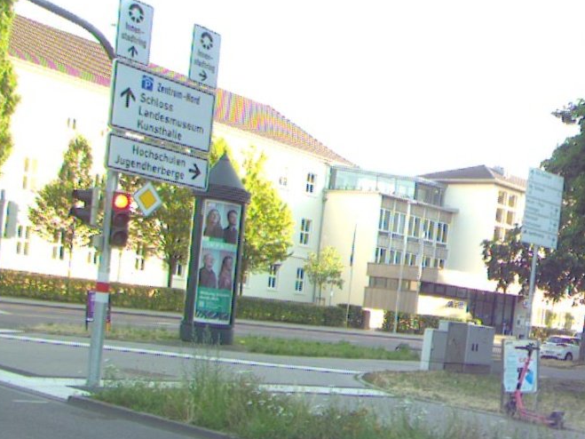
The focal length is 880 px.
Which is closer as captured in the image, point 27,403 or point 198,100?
point 27,403

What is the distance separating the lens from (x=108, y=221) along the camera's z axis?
27369mm

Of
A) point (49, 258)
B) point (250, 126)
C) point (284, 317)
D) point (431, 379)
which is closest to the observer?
point (431, 379)

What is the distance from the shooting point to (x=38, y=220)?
51366mm

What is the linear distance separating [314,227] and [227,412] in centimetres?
6830

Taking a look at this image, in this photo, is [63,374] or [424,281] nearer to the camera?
[63,374]

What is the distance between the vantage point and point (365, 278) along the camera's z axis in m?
75.5

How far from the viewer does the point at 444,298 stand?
66.7m

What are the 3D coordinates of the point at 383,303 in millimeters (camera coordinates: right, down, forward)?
(6950, 6126, 67961)

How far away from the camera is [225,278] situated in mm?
26553

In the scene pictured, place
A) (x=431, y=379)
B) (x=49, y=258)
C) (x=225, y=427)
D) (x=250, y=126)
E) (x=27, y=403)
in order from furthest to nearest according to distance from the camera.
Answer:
(x=250, y=126)
(x=49, y=258)
(x=431, y=379)
(x=27, y=403)
(x=225, y=427)

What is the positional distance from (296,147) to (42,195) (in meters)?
30.3

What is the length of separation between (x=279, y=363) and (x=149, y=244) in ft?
104

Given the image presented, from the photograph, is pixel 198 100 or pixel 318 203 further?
pixel 318 203

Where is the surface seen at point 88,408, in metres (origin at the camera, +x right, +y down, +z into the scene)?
(-2.69, 2.48, 12.60)

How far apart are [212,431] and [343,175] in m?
71.6

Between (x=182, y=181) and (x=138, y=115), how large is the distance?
4.04 ft

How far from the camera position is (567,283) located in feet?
119

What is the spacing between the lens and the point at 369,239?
75.8 metres

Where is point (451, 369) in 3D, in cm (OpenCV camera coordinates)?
(429, 391, 2376)

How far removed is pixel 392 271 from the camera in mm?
67492

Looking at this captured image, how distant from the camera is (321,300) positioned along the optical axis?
6444cm

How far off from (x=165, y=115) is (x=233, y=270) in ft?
39.0
